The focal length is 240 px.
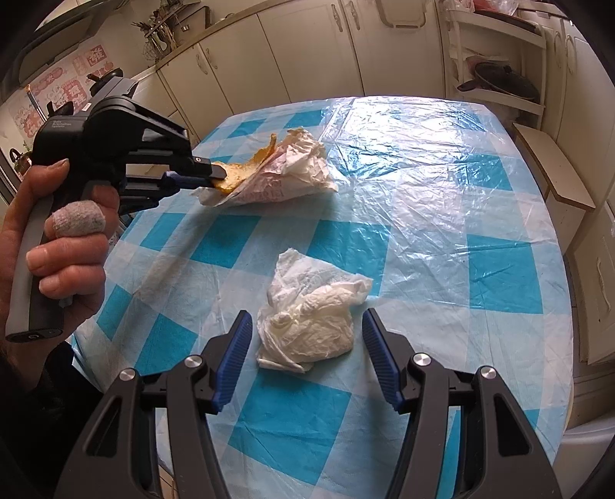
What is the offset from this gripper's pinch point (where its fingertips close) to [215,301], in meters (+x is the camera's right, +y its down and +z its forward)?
(-0.069, -0.004, 0.033)

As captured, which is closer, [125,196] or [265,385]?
[265,385]

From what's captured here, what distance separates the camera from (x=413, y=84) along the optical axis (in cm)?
71.7

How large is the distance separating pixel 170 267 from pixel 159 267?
0.019 metres

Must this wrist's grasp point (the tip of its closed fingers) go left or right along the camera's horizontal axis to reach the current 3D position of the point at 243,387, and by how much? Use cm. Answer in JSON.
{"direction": "left", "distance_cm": 3.9}

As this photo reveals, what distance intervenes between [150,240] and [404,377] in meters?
0.286

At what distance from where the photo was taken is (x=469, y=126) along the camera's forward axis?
0.674 feet

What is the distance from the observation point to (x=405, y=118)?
0.242m

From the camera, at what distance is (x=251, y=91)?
97.7 centimetres

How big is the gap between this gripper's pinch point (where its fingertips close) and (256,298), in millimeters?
44

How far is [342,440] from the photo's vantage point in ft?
0.292

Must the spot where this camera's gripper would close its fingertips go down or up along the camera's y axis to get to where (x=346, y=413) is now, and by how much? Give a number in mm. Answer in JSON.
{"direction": "down", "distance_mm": 41}

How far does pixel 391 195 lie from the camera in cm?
17.5

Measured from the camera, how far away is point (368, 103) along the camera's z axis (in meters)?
0.290

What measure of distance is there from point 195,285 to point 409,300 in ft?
0.518

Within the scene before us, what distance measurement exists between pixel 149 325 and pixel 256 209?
0.469ft

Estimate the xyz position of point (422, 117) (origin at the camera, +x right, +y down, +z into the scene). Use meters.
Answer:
(0.145, -0.178, 0.236)

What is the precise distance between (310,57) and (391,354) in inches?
44.41

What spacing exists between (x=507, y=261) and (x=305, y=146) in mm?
182

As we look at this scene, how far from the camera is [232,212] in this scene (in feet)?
0.714

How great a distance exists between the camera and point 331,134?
0.255m

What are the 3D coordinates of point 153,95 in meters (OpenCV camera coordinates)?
(-0.911, -0.954, 0.923)

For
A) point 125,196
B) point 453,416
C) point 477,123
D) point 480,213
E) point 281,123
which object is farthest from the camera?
point 281,123

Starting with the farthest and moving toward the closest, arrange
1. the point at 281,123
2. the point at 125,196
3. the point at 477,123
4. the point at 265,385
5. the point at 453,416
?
the point at 281,123 > the point at 477,123 > the point at 125,196 > the point at 265,385 > the point at 453,416

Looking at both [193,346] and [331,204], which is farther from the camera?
[331,204]

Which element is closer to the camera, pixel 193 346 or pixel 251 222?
pixel 193 346

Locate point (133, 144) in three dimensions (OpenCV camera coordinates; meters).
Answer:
(-0.121, -0.078, 0.116)
